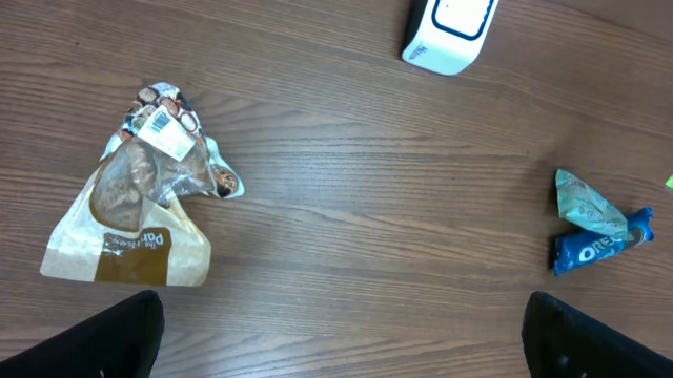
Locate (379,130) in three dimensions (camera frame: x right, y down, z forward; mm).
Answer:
(55, -81, 462)

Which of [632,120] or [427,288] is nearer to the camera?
[427,288]

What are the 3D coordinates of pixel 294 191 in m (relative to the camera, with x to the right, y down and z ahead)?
(-0.054, 0.001, 0.431)

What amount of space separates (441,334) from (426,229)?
0.15 metres

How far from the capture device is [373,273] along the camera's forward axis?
0.46m

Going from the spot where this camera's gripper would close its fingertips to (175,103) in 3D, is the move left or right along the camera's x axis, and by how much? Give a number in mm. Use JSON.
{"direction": "left", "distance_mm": 164}

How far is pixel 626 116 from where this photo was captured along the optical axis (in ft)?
1.91

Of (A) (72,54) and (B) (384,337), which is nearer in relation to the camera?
(A) (72,54)

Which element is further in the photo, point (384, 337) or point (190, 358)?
point (384, 337)

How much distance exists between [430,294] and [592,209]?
273mm

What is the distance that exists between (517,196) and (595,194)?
0.386ft

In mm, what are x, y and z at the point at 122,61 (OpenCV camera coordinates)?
(-245, -147, 384)

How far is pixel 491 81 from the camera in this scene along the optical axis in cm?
51.1

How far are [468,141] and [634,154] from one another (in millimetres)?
333

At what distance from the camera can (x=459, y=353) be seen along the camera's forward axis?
1.592ft

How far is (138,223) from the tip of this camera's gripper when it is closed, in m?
0.32

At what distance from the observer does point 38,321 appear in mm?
357

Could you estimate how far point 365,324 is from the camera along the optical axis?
450 millimetres

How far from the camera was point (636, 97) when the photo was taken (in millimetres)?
588

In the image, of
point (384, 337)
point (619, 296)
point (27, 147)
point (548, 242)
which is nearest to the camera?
point (27, 147)

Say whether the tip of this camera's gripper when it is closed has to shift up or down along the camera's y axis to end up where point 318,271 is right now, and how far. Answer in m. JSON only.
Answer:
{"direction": "down", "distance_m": 0.069}

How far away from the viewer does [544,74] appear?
0.54m

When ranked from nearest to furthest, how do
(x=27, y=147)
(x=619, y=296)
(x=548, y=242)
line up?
(x=27, y=147)
(x=548, y=242)
(x=619, y=296)

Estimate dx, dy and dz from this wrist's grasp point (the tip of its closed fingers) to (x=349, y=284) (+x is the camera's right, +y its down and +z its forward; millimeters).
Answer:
(16, 88, 351)

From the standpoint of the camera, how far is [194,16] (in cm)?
40.5

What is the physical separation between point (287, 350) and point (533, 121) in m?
0.49

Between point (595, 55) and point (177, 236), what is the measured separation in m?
0.69
